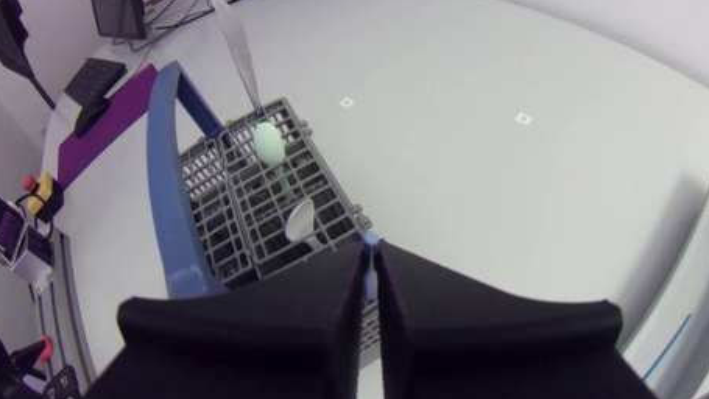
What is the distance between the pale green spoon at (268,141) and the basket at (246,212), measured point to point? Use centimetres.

5.5 cm

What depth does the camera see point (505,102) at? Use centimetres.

40.3 cm

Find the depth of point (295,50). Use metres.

0.593 m

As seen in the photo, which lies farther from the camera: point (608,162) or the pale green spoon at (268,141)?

point (608,162)

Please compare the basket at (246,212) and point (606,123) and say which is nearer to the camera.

the basket at (246,212)

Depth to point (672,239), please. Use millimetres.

248 mm

